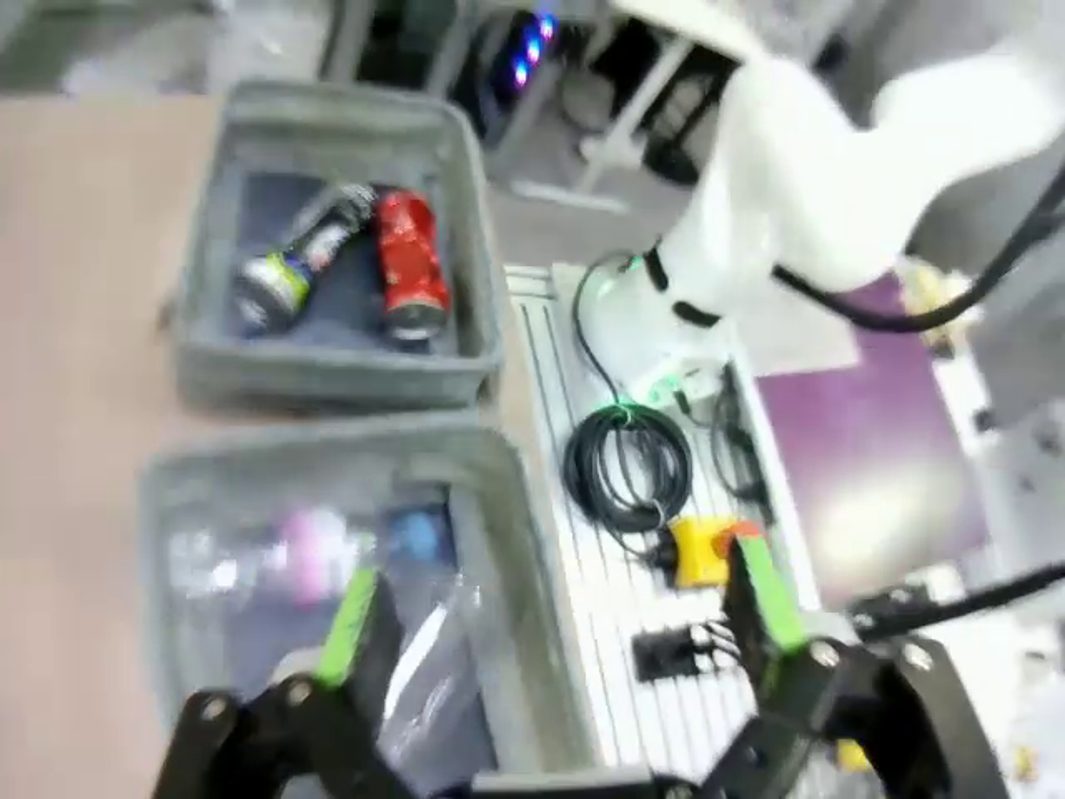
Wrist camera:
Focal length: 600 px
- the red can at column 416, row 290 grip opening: 1.7 inches.
